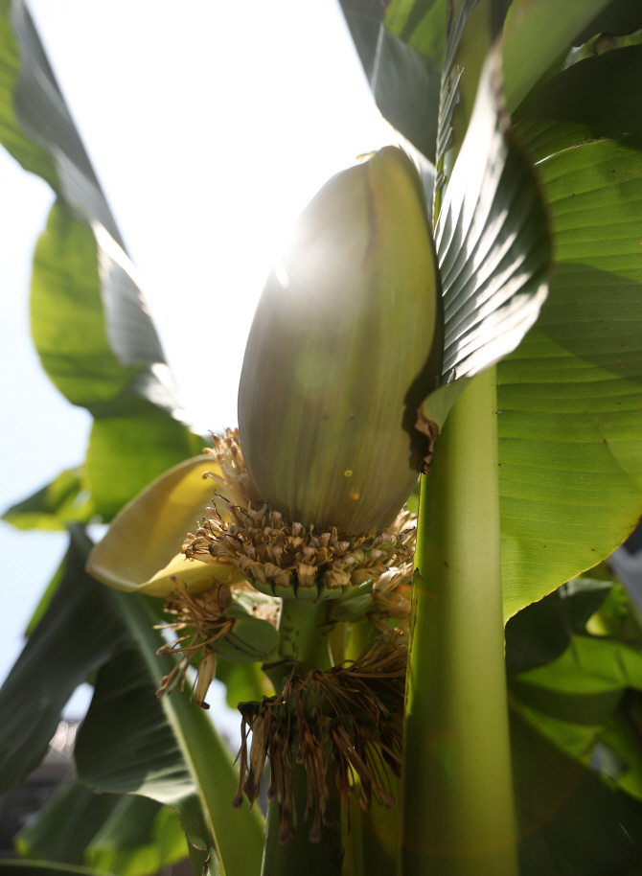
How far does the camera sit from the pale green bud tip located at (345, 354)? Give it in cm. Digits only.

32.1

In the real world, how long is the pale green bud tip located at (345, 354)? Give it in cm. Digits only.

19.0

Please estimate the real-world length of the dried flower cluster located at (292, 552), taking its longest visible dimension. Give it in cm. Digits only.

11.7

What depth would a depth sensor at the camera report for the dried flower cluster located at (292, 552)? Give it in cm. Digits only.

34.9

